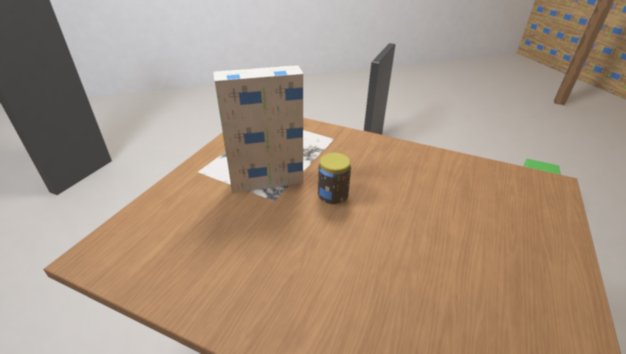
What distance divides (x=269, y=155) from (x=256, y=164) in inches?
1.61

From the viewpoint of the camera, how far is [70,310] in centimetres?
152.8

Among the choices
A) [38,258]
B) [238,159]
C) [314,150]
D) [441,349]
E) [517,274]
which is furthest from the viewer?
[38,258]

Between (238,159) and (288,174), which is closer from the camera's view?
(238,159)

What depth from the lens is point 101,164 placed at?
7.693ft

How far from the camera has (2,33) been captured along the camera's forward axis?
1.68 m

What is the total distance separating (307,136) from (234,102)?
413mm

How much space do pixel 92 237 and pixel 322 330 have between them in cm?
55.6

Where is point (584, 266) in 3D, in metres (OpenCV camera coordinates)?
(0.574, 0.190, 0.759)

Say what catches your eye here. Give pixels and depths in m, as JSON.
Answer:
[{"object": "box", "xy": [262, 126], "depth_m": 0.842}, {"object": "jar", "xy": [334, 178], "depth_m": 0.849}]

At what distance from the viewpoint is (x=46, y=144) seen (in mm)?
1987

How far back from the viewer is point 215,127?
2814mm

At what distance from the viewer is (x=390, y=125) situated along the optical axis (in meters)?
2.89

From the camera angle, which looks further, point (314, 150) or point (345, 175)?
point (314, 150)

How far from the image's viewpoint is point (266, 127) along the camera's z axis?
847 mm

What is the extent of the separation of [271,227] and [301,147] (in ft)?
0.71

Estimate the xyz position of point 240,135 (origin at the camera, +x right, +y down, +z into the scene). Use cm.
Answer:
(-17.0, -9.8, 84.1)

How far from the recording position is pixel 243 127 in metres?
0.83
